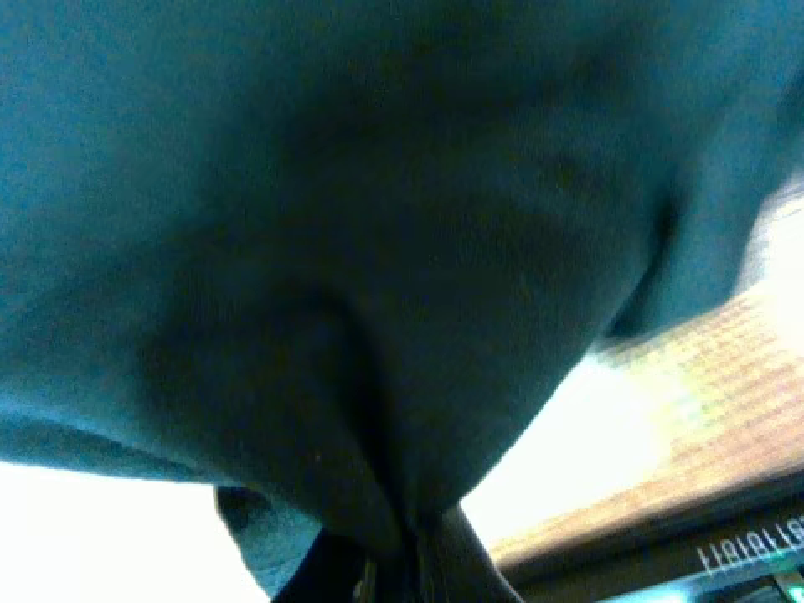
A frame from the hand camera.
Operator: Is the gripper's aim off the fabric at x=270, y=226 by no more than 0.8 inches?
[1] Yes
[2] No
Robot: [2] No
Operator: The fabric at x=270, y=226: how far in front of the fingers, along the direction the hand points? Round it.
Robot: 2 inches
